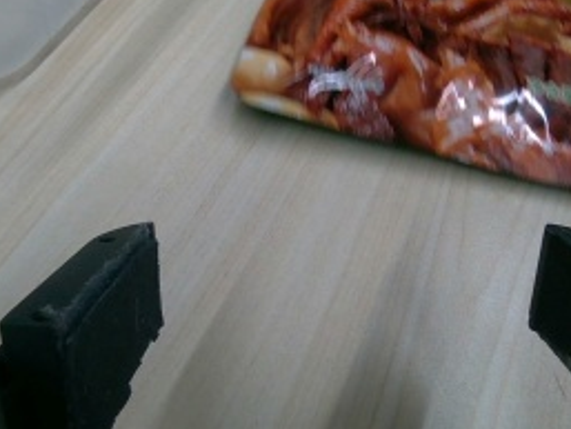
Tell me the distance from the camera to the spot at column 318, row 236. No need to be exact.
144mm.
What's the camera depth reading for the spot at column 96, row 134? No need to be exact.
153mm.
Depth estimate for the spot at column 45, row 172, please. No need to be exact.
144mm.
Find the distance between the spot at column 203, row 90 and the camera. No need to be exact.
166mm.
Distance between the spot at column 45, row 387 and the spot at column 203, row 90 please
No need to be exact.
121mm.
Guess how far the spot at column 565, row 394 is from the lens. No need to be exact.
130mm.
